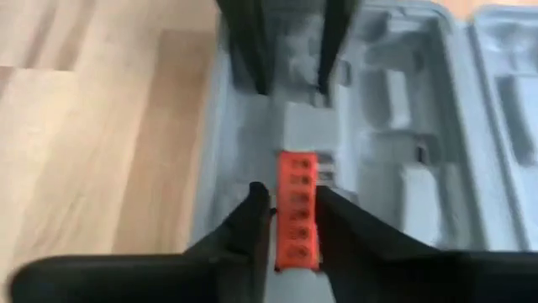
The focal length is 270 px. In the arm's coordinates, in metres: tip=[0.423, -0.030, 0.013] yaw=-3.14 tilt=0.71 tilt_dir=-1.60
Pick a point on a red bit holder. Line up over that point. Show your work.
Red bit holder: at (298, 220)
Spot straight below the gripper: (295, 199)
Gap right in the image ≈ 0.001 m
Gap up in the image ≈ -0.009 m
Image right, in the arm's axes = (cos(yaw), sin(yaw)) = (cos(-3.14), sin(-3.14)) = (-1.000, -0.002)
Image up, in the arm's axes = (-sin(yaw), cos(yaw)) = (0.002, -1.000)
Move = gap right * image right + gap up * image up = 0.001 * (-1.000, -0.002) + (-0.009) * (0.002, -1.000) = (-0.001, 0.009) m
Goal = tip + move = (0.423, -0.030) + (-0.001, 0.009) = (0.422, -0.021) m
Distance to move = sqrt((-0.001)^2 + 0.009^2) = 0.009 m
Lined up already (within 0.02 m)? 0.009 < 0.02, so yes
